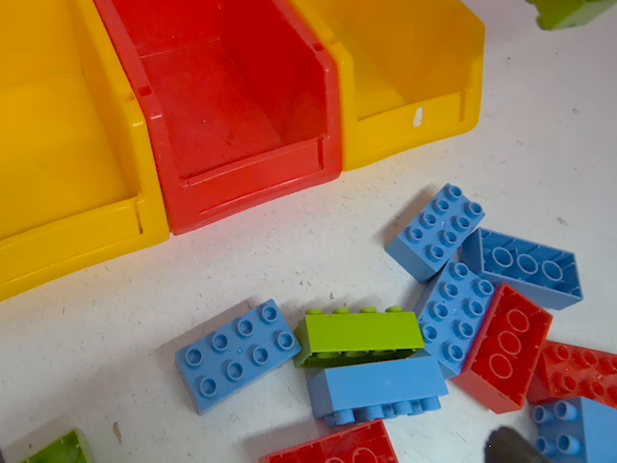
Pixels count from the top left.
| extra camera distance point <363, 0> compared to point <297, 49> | 10.5 centimetres |
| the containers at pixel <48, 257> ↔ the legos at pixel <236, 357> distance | 11.3 centimetres |
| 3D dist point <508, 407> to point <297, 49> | 22.8 centimetres |
